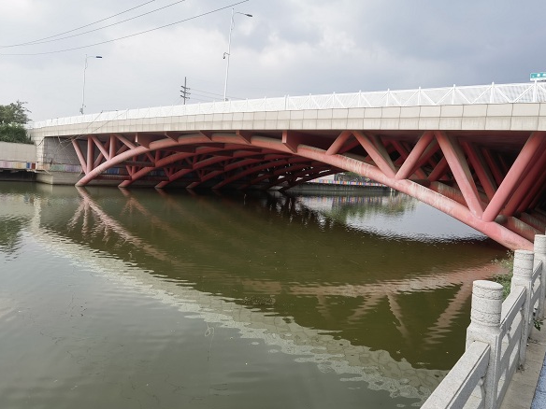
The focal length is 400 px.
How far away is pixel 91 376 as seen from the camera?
5955 millimetres

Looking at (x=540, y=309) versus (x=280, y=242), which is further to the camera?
(x=280, y=242)

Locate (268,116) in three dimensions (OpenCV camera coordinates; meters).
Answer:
(-0.19, -4.74, 21.35)

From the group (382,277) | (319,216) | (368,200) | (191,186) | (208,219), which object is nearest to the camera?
(382,277)

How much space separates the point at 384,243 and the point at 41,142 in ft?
139

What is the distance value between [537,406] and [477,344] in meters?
1.32

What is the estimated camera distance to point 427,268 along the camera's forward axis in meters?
13.3

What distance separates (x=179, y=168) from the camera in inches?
1692

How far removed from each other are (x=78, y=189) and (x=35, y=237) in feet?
84.8

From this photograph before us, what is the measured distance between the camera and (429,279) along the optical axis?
11.8 meters

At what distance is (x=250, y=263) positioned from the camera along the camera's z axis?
13.0 meters

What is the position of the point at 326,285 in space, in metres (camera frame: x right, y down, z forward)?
(1.48, 2.18, 10.87)

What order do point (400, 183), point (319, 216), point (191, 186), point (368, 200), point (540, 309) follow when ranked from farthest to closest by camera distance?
point (368, 200), point (191, 186), point (319, 216), point (400, 183), point (540, 309)

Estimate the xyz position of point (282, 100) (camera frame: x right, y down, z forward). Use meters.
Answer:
(0.55, -5.51, 20.94)

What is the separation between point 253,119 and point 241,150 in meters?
9.93

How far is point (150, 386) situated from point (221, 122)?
66.5 feet

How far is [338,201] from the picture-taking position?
4862cm

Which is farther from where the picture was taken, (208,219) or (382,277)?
(208,219)

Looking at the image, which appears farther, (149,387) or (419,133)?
(419,133)

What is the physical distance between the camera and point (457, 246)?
1788 cm

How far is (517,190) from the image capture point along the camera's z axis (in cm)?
1450

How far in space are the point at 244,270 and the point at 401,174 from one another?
786 cm

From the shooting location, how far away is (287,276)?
11.6 m
